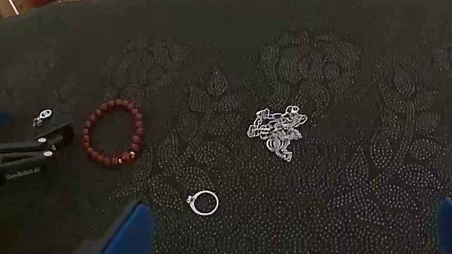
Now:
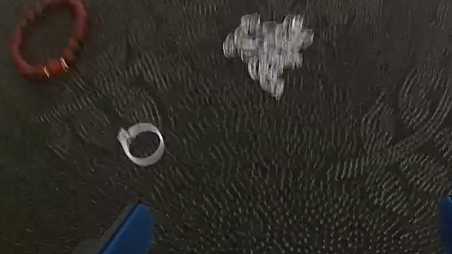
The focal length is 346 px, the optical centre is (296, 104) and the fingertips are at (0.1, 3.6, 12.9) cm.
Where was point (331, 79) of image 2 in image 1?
[322, 143]
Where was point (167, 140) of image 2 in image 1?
[220, 197]
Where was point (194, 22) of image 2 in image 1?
[224, 117]
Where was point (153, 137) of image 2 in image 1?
[210, 197]
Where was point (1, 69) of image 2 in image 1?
[75, 160]
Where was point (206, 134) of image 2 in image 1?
[245, 191]
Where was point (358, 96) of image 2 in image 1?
[342, 151]
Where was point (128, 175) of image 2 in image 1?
[197, 224]
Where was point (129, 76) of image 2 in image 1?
[184, 158]
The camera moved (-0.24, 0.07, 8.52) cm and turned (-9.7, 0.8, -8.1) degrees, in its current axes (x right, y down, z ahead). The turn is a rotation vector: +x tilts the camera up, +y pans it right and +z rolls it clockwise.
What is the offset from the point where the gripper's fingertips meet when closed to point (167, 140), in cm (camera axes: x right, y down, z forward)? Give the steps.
In image 1: (220, 197)
Lens distortion: small
Corrected for the turn = (220, 197) rotated by (9.7, -0.8, 8.1) degrees = (209, 125)
Disparity in x = 209 - 167 = 42 px
Pixels from centre = 209 - 296 = -87 px
Depth = (focal length · move right - pixels from centre · move ahead) / disparity = (346 · (-0.24) - (-87) · 8.52) / 42 = (-83.04 - (-741.24)) / 42 = 658.2 / 42 = 15.7 cm
Right of the camera ≈ -6.2 cm
Down from the camera ≈ 1.7 cm
From the fingertips = (right, down, depth) - fingertips = (-6.2, 1.7, 15.7) - (0.1, 3.6, 12.9) = (-6.3, -1.9, 2.8) cm
Would the fingertips close on that exact spot? no
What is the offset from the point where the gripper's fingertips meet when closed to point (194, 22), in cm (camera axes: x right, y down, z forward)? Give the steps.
In image 1: (224, 117)
Lens distortion: too large to triangulate
Estimated depth ≈ 18.4 cm
Right of the camera ≈ -5.7 cm
Down from the camera ≈ -4.6 cm
From the fingertips = (right, down, depth) - fingertips = (-5.7, -4.6, 18.4) - (0.1, 3.6, 12.9) = (-5.8, -8.2, 5.5) cm
Would the fingertips close on that exact spot? no
